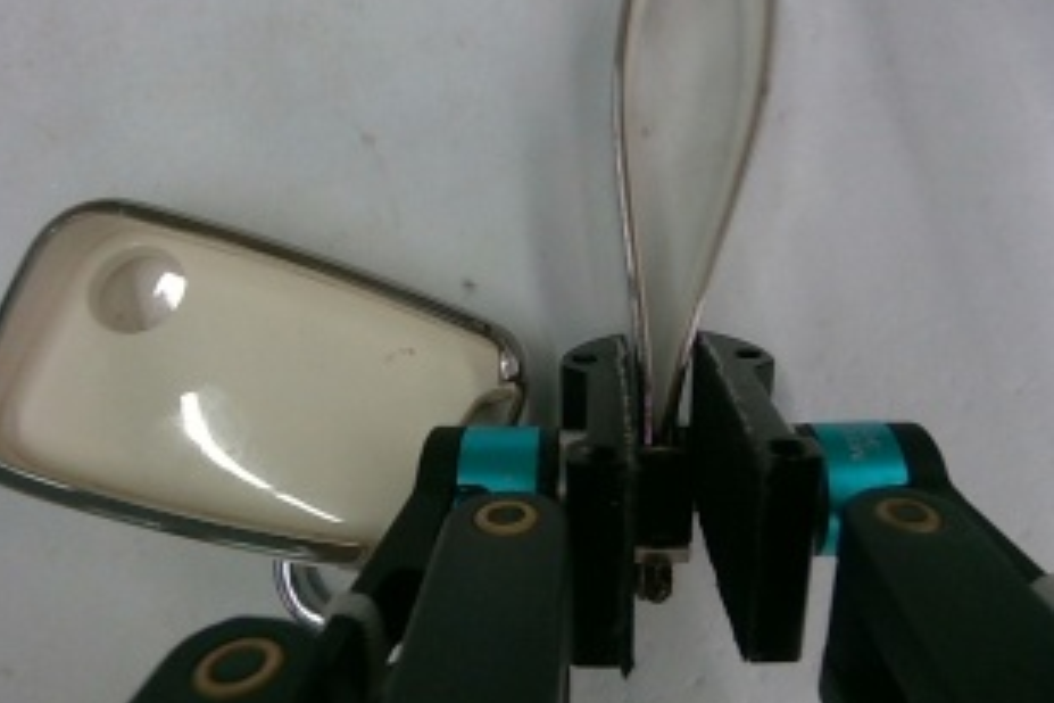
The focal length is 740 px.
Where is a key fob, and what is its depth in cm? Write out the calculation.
Position in the image: (226, 390)
Opposite edges: (201, 539), (287, 251)
Size in pixels = sqrt((287 - 201)^2 + (539 - 251)^2) = 301 px
Real size ≈ 4.3 cm
Depth = focal length * real size / size in pixels = 740 * 4.3 / 301 = 10.6 cm
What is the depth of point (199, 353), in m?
0.110
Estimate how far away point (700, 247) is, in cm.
11.0
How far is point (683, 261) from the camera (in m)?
0.110
